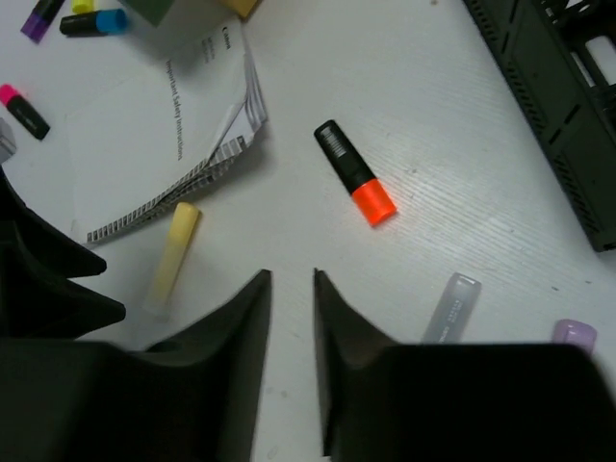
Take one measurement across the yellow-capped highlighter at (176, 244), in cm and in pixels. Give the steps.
Real size ≈ 12.0 cm
Edges: (155, 314), (189, 204)
Size in pixels = √((189 − 155)² + (314 − 204)²) = 115 px
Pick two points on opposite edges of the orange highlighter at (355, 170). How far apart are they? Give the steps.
Real size ≈ 2.5 cm
Edges: (341, 180), (366, 164)
Size in pixels = √((366 − 341)² + (180 − 164)²) = 30 px
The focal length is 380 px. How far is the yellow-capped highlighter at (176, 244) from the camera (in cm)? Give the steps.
Depth = focal length × real size / size in pixels = 380 × 12.0 / 115 = 39.7 cm
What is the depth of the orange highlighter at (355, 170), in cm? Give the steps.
Depth = focal length × real size / size in pixels = 380 × 2.5 / 30 = 31.7 cm
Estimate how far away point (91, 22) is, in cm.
46.5
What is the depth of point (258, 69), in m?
0.391
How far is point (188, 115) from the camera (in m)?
0.401
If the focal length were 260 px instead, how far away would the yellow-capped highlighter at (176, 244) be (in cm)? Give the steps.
Depth = focal length × real size / size in pixels = 260 × 12.0 / 115 = 27.1 cm
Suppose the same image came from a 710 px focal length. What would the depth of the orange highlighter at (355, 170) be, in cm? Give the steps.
Depth = focal length × real size / size in pixels = 710 × 2.5 / 30 = 59.2 cm
